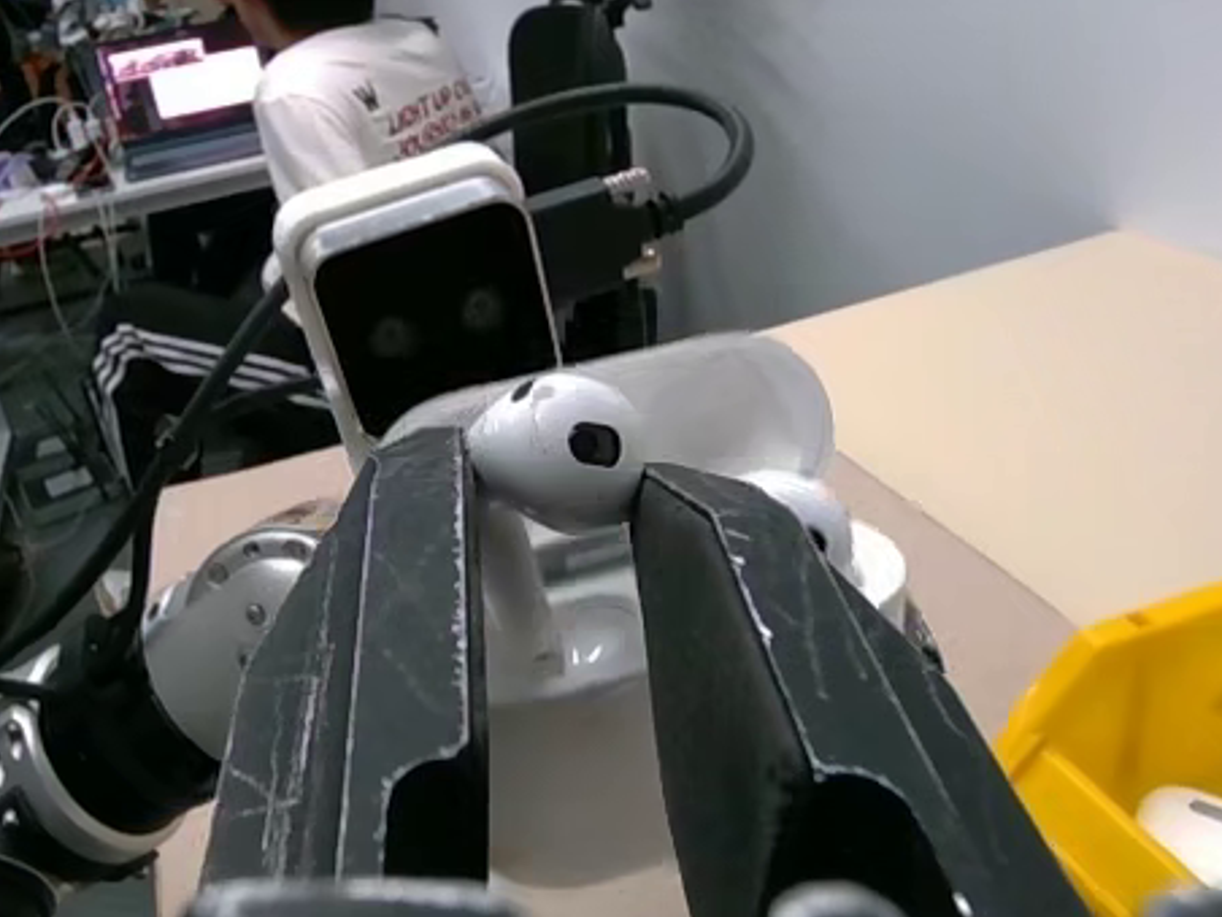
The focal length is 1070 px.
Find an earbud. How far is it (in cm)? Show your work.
Location: (550, 444)
Edges: (479, 418), (638, 478)
Size in the image = √((638 - 479)² + (478 - 418)²) = 170 px
Actual size ≈ 1.6 cm
Distance from the camera = focal length · actual size / size in the image = 1070 · 1.6 / 170 = 10.1 cm
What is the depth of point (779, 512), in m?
0.08
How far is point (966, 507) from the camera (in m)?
0.53
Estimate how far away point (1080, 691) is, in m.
0.30
